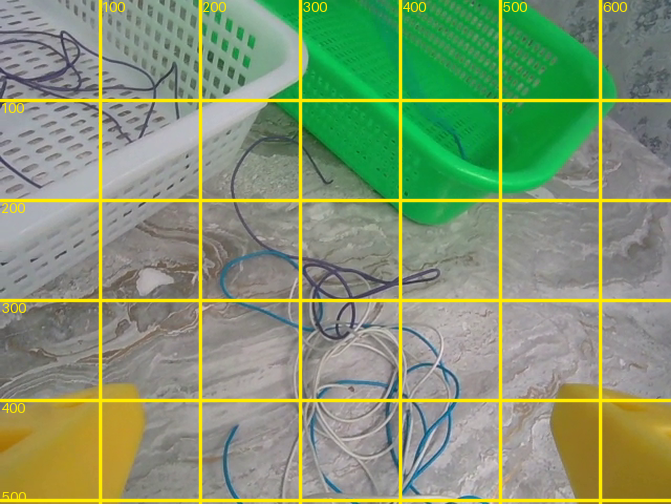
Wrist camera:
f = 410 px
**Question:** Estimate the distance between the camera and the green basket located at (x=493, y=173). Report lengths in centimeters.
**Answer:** 25 cm

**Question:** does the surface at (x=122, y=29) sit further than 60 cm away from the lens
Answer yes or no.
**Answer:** No

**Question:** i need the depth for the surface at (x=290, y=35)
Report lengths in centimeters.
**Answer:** 26 cm

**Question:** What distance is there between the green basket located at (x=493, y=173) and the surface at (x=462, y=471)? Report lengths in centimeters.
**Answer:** 18 cm

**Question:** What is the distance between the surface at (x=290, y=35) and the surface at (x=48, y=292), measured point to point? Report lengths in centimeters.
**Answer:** 21 cm

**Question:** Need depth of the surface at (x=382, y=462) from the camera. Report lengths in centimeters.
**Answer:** 24 cm

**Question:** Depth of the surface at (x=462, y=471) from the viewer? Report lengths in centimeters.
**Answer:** 25 cm

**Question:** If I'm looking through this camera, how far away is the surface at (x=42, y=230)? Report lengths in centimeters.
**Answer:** 15 cm

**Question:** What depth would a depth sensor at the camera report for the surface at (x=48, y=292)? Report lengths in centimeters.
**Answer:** 24 cm

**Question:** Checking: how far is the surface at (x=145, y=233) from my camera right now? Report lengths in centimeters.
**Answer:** 28 cm

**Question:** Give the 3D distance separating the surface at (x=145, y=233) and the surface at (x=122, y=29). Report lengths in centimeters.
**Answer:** 18 cm

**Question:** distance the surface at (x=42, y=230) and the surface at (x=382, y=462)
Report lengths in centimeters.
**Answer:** 21 cm

